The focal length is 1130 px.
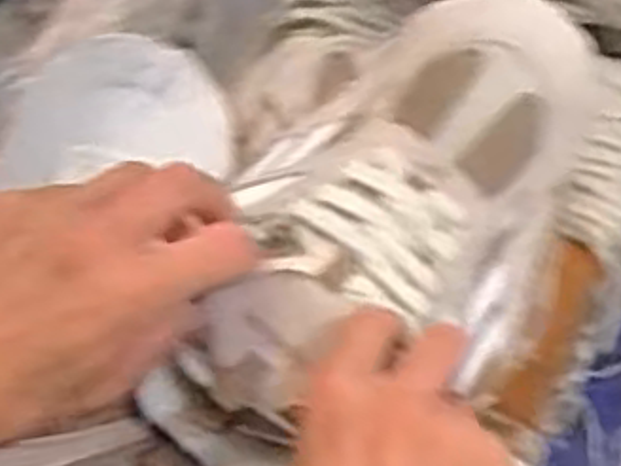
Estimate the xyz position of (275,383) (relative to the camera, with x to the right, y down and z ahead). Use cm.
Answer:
(-1.4, 5.9, 44.0)

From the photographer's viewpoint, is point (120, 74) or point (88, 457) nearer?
point (88, 457)

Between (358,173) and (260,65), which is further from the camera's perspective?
(260,65)

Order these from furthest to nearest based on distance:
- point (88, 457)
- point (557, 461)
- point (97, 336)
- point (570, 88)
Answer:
point (557, 461)
point (88, 457)
point (570, 88)
point (97, 336)

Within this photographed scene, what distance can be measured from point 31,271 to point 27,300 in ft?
0.034

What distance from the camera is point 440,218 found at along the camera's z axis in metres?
0.460

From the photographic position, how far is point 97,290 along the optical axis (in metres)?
0.384

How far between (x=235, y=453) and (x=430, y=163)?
149mm

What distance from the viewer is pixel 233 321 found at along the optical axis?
454 mm

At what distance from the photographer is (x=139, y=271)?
1.284 ft

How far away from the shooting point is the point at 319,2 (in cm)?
72.4

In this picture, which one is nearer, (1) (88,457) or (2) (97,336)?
(2) (97,336)

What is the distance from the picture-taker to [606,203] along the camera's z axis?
666 millimetres

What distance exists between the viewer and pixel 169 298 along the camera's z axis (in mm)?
399

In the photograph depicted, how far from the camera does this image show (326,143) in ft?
1.617

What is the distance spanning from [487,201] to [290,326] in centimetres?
9.7

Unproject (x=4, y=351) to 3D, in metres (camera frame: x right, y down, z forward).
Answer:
(-0.100, 0.039, 0.376)

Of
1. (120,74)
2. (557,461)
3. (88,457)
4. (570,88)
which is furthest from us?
(557,461)

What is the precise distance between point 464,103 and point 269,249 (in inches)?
3.86

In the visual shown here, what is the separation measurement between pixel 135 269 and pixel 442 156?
0.457 feet

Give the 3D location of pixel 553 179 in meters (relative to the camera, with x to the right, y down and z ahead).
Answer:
(0.103, -0.023, 0.475)

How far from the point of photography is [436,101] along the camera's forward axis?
0.459 meters

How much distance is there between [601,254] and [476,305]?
228 millimetres
